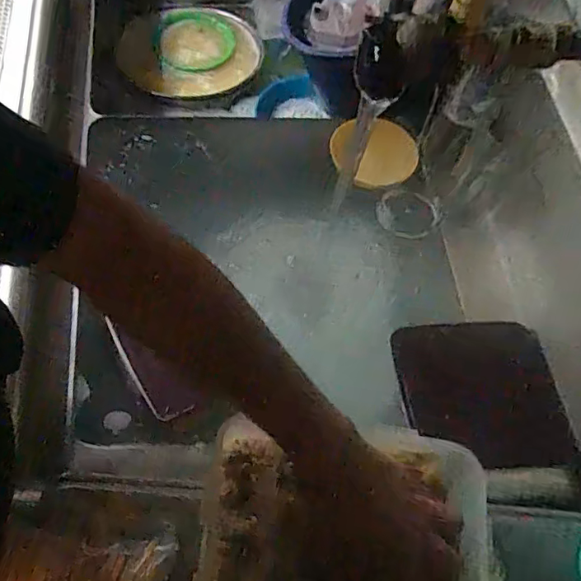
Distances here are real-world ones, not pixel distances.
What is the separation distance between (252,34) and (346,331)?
75.8 cm

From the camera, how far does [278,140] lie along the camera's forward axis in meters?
0.85

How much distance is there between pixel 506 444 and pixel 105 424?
493 mm

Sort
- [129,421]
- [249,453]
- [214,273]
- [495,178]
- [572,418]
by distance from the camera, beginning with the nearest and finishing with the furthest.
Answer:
[214,273] < [249,453] < [129,421] < [572,418] < [495,178]

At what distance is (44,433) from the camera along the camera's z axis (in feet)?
1.83

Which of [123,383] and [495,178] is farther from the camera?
[495,178]

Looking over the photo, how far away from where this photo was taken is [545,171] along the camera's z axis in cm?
73.7

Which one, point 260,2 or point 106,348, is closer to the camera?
point 106,348

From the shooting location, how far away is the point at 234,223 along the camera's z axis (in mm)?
760

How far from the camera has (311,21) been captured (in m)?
0.81

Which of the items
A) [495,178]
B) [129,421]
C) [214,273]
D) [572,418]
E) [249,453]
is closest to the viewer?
[214,273]

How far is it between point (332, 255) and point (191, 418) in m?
0.30

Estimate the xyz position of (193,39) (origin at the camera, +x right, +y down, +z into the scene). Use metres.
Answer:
(-0.218, -0.537, 1.162)

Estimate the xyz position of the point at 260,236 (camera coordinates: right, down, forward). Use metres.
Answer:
(-0.047, -0.075, 0.760)

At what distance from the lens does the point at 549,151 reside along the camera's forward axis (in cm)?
72.5

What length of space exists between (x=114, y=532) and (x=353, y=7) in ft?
2.37

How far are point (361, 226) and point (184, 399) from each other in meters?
0.37

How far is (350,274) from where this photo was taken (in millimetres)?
753

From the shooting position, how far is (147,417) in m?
0.60

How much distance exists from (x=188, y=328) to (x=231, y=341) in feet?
0.13

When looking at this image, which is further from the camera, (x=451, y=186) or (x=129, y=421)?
(x=451, y=186)

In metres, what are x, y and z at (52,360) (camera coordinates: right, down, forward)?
(-0.287, 0.084, 0.594)

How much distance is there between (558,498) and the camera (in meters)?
0.59
